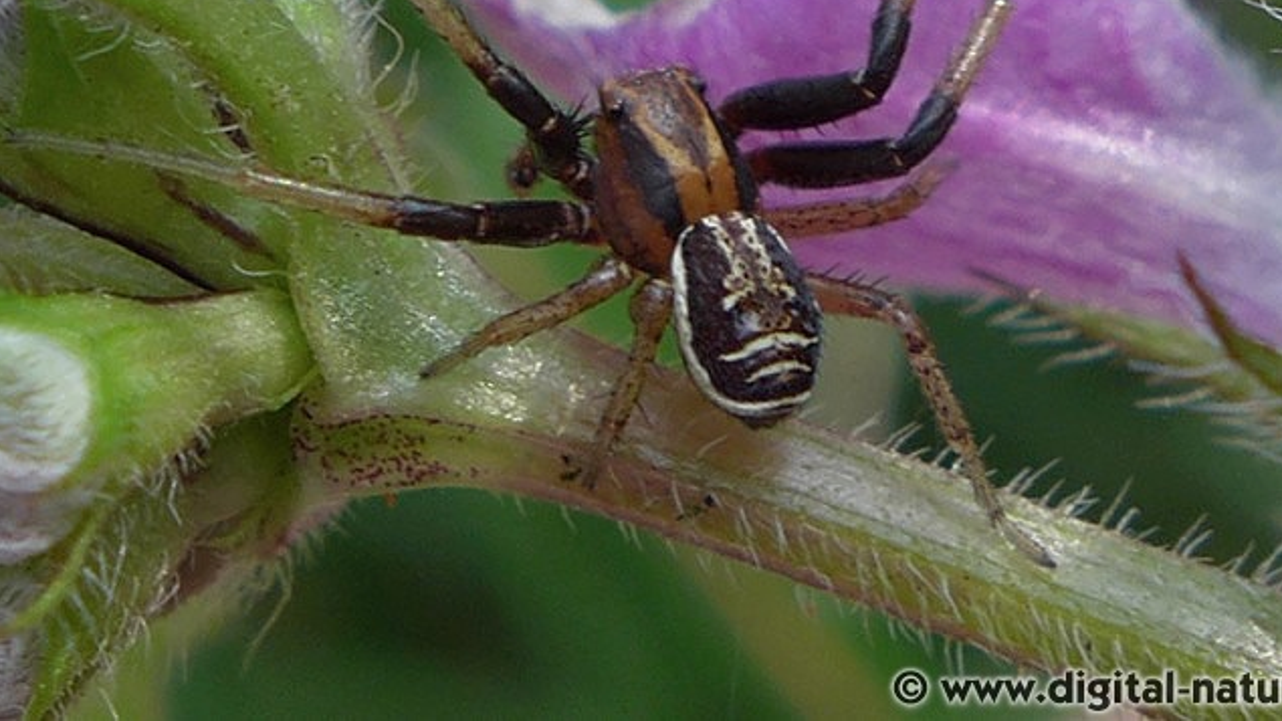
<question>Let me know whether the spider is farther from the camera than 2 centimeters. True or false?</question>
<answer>true</answer>
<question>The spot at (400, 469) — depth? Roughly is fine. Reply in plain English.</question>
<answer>The distance from the camera to the spot at (400, 469) is 4 centimeters.</answer>
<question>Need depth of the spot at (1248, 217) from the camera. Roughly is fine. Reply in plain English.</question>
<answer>The spot at (1248, 217) lies at roughly 5 centimeters from the camera.</answer>
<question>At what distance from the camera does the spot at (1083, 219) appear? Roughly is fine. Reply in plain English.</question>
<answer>From where the picture was taken, the spot at (1083, 219) is about 5 centimeters away.</answer>
